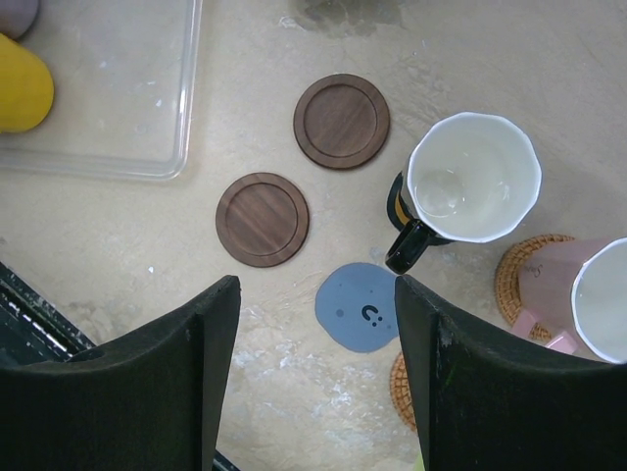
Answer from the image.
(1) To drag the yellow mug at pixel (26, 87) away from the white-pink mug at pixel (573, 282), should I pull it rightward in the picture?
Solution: no
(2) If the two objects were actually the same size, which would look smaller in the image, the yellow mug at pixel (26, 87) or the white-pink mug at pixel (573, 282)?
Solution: the yellow mug
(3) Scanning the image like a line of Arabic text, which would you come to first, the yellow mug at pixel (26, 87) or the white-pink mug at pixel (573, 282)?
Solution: the white-pink mug
